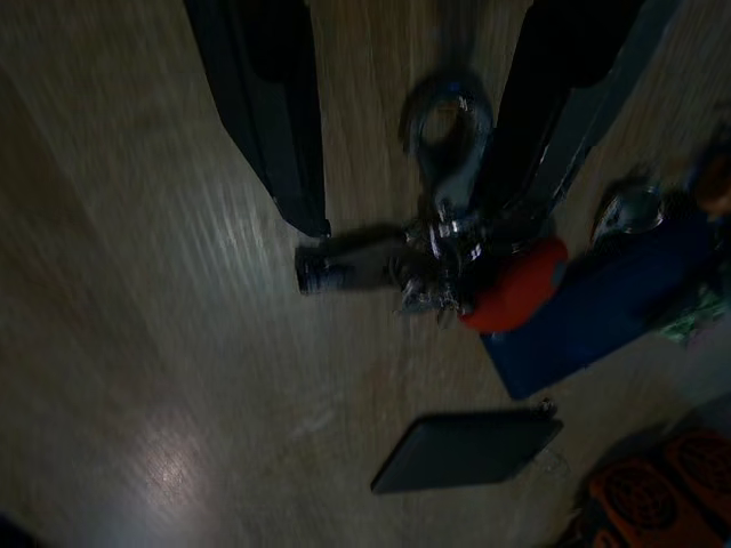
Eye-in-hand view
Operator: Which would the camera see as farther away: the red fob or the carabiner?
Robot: the red fob
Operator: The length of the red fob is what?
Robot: 4.4 cm, roughly.
